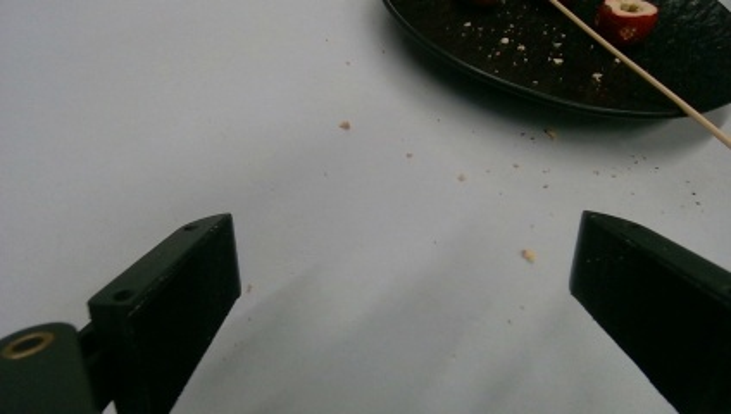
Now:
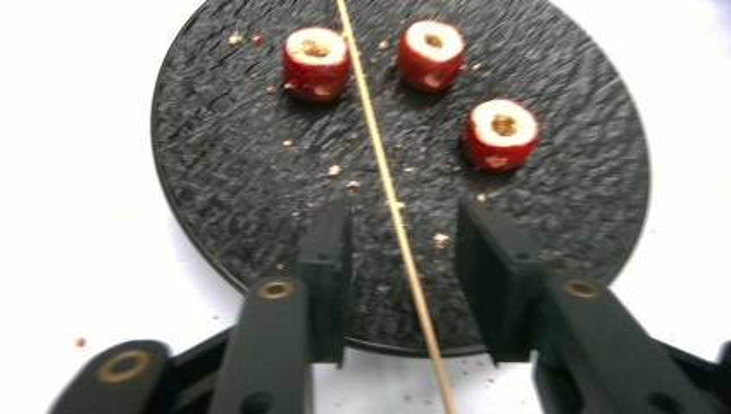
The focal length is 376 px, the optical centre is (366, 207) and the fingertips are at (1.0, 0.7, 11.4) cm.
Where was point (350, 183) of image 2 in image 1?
[519, 47]
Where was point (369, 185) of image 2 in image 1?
[533, 49]
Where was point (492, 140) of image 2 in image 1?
[625, 13]
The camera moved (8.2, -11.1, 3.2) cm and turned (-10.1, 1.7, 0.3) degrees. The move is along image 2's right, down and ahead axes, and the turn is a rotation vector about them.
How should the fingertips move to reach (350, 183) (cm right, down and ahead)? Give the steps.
Match in image 1: (519, 47)
Lens distortion: small
With the camera's turn undone = (519, 47) rotated by (10.1, -1.7, -0.3) degrees = (519, -37)
Shift in y = -37 − 183 = -220 px
Pixels from centre = -37 − 207 = -244 px
Depth = (focal length × move down − pixels from centre × move ahead) ÷ shift = (376 × (-11.1) − (-244) × 3.2) ÷ (-220) = (-4173.6 − (-780.8)) ÷ (-220) = -3392.8 ÷ (-220) = 15.4 cm
Right of the camera = (x − centre x) × depth ÷ focal length = (350 − 366) × 15.4 ÷ 376 = -0.7 cm
Down from the camera = (y − centre y) × depth ÷ focal length = (183 − 207) × 15.4 ÷ 376 = -1.0 cm
Offset = (right, down, depth) − fingertips = (-0.7, -1.0, 15.4) − (1.0, 0.7, 11.4) = (-1.7, -1.7, 4.0) cm
Would closing now pinch that exact spot? no
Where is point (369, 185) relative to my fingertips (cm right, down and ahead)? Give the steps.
Match in image 1: (533, 49)
Lens distortion: small
With the camera's turn undone = (533, 49) rotated by (10.1, -1.7, -0.3) degrees = (534, -34)
Shift in y = -34 − 185 = -219 px
Pixels from centre = -34 − 207 = -241 px
Depth = (focal length × move down − pixels from centre × move ahead) ÷ shift = (376 × (-11.1) − (-241) × 3.2) ÷ (-219) = (-4173.6 − (-771.2)) ÷ (-219) = -3402.4 ÷ (-219) = 15.5 cm
Right of the camera = (x − centre x) × depth ÷ focal length = (369 − 366) × 15.5 ÷ 376 = 0.1 cm
Down from the camera = (y − centre y) × depth ÷ focal length = (185 − 207) × 15.5 ÷ 376 = -0.9 cm
Offset = (right, down, depth) − fingertips = (0.1, -0.9, 15.5) − (1.0, 0.7, 11.4) = (-0.9, -1.6, 4.1) cm
Would closing now pinch that exact spot? no
